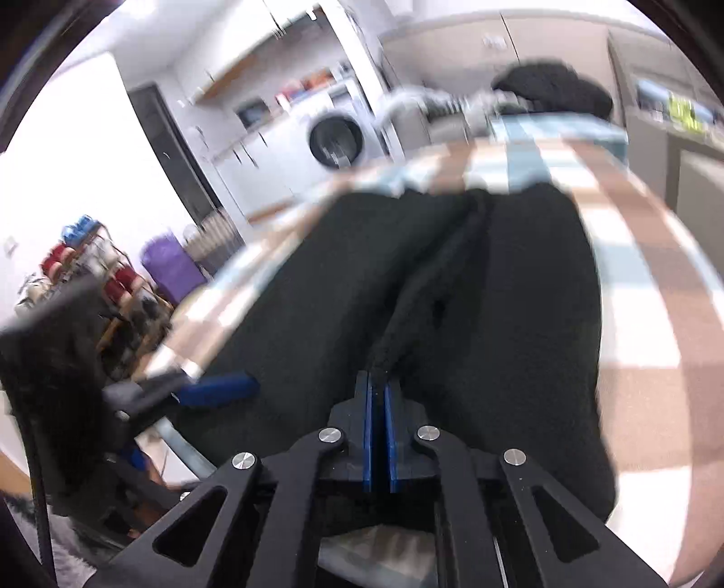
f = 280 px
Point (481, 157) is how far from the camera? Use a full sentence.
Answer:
Looking through the camera, point (481, 157) is about 43.3 cm away.
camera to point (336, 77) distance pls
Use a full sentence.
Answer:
Point (336, 77) lies at roughly 163.3 cm from the camera.
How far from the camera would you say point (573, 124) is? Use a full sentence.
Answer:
Relative to the camera, point (573, 124) sits at a depth of 84.1 cm.
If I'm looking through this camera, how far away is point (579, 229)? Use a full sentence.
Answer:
Along the camera's viewing axis, point (579, 229) is 18.0 cm out.
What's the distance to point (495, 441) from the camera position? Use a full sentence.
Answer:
The camera is separated from point (495, 441) by 11.2 cm.
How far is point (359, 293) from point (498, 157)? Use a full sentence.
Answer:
A straight line from point (359, 293) to point (498, 157) would be 41.3 cm long.
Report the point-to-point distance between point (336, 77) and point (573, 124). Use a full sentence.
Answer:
The direct distance between point (336, 77) and point (573, 124) works out to 178.1 cm.
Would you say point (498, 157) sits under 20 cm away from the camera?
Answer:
no
